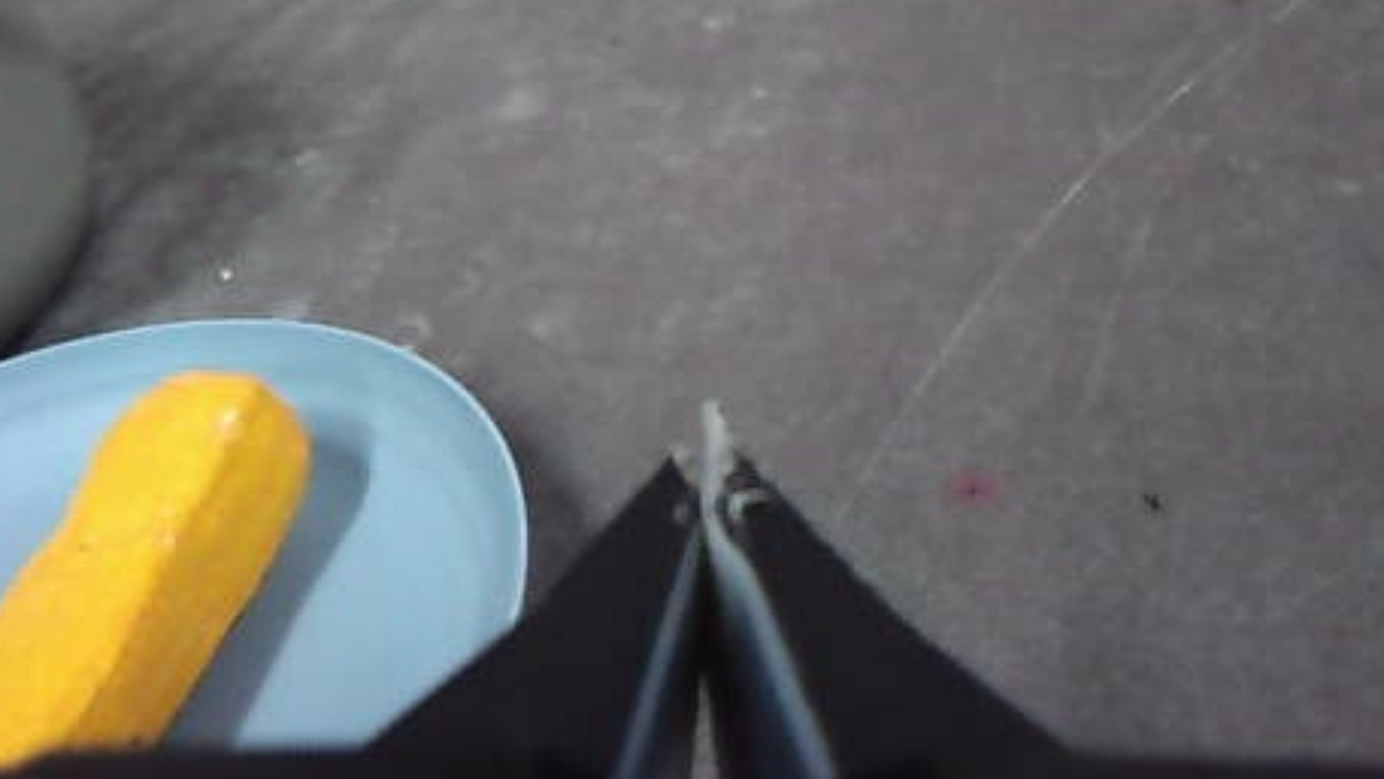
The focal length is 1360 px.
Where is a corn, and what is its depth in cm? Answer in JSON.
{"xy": [113, 601], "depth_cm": 24.9}
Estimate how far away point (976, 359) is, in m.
0.332
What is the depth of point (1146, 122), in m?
0.414
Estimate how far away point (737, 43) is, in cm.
49.9
